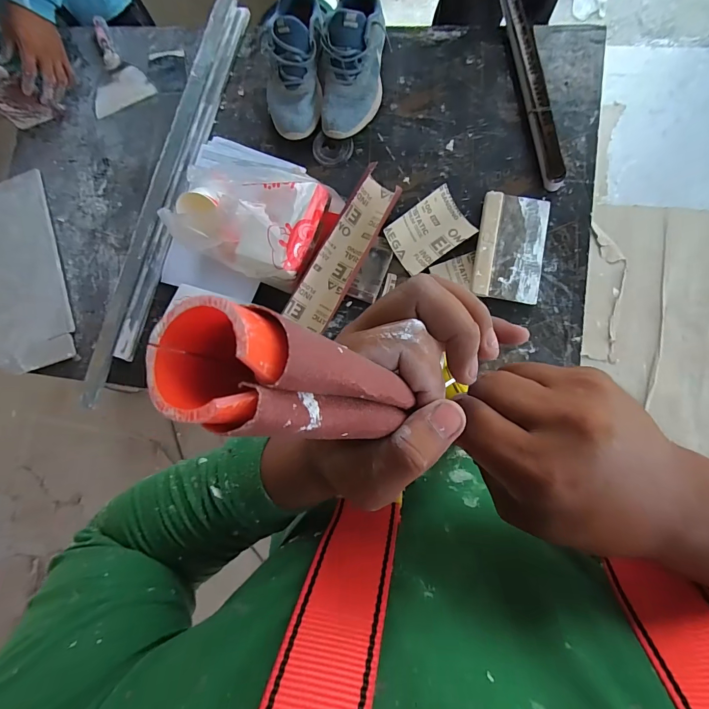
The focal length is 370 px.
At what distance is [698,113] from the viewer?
1.295 meters

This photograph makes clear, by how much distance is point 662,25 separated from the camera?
152.9 cm

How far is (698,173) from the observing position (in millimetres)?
1319

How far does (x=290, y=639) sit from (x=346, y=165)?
0.739 m

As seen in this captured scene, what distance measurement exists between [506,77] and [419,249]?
369mm

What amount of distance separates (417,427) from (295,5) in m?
0.849

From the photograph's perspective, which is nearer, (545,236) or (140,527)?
(140,527)

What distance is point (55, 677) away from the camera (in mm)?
190

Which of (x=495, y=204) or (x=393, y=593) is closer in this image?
(x=393, y=593)

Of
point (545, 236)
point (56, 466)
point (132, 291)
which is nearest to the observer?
point (545, 236)

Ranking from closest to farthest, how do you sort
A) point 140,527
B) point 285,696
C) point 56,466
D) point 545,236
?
point 285,696
point 140,527
point 545,236
point 56,466

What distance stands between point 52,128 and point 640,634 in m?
1.191

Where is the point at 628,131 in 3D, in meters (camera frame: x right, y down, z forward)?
(1.039, -0.848, 1.349)

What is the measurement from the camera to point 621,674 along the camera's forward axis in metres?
0.170

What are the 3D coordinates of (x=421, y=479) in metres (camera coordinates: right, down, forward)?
(0.054, 0.099, 0.299)

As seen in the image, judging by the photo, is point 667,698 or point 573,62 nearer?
point 667,698

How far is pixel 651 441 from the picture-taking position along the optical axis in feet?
0.598

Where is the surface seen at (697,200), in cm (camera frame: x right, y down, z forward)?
(127.7, -57.6, 132.4)

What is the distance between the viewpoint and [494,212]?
648 millimetres

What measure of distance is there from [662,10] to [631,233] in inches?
43.87

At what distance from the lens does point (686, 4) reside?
1.516 metres

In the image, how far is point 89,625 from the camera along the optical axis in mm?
217

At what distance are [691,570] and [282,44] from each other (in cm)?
85.4
